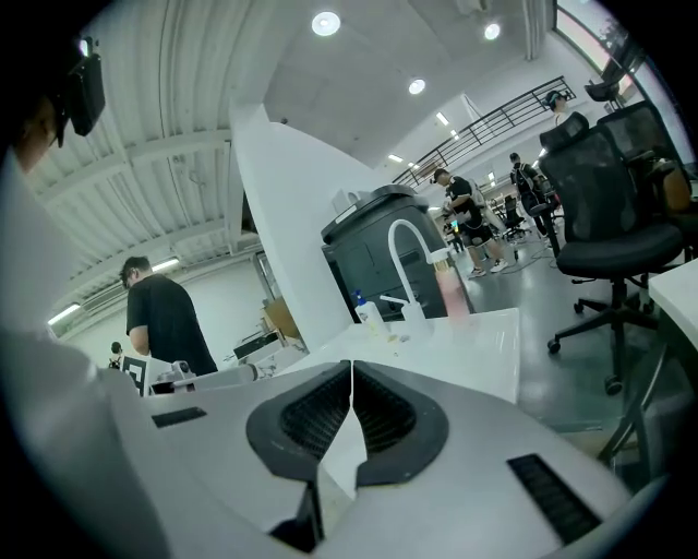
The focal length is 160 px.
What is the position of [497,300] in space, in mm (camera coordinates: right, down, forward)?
(1414, 197, 1290)

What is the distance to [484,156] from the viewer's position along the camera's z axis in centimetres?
317.7

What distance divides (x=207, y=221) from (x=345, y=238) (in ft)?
9.123

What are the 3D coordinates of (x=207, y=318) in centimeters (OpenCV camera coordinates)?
(-277.3, 72.4, 251.7)

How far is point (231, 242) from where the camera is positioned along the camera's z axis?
9.206 ft

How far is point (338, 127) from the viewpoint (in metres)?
4.002

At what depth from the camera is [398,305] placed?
0.764m

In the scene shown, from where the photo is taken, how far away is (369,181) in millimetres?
2864

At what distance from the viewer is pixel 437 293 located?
667mm

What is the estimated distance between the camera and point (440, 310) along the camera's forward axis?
0.671m

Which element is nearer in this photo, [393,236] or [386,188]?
[393,236]

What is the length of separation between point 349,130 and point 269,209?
18.613 ft

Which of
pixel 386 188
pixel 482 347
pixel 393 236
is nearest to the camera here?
pixel 482 347

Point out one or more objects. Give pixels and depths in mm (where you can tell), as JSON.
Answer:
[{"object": "bottles", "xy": [369, 316], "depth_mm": 582}, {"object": "faucet", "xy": [412, 311], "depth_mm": 444}, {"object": "office chair", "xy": [617, 236]}]

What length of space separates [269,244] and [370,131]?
604.3cm

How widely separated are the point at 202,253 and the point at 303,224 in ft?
10.624

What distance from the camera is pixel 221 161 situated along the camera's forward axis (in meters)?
1.340

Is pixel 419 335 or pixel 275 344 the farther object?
pixel 275 344
